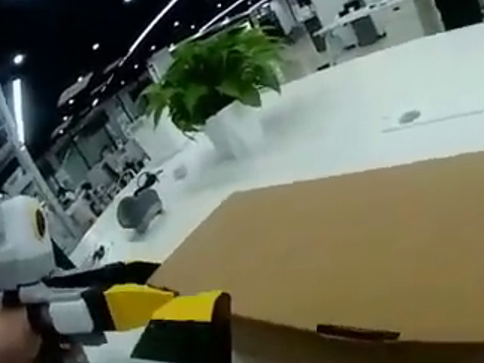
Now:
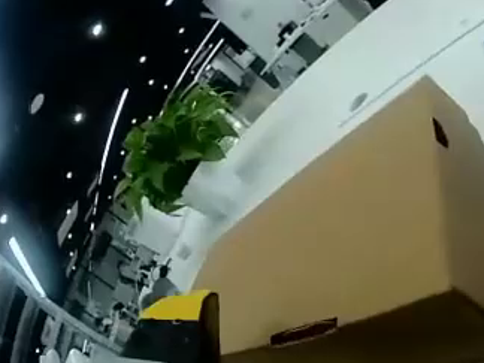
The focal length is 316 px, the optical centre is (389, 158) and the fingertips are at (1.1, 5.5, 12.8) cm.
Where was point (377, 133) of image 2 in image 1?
[444, 176]
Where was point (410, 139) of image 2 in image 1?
[479, 201]
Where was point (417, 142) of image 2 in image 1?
out of view
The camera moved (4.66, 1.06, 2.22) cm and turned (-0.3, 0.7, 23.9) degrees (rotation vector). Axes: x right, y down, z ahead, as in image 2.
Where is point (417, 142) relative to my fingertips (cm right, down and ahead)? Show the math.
Match in image 1: out of view, so can't triangulate
Estimated depth ≈ 14.3 cm
Right of the camera = (x - centre x) × depth / focal length = (417 - 389) × 14.3 / 316 = 1.3 cm
Down from the camera = (y - centre y) × depth / focal length = (142 - 158) × 14.3 / 316 = -0.7 cm
Offset = (right, down, depth) - fingertips = (1.3, -0.7, 14.3) - (1.1, 5.5, 12.8) = (0.2, -6.2, 1.5) cm
Is that point where the fingertips would close? no
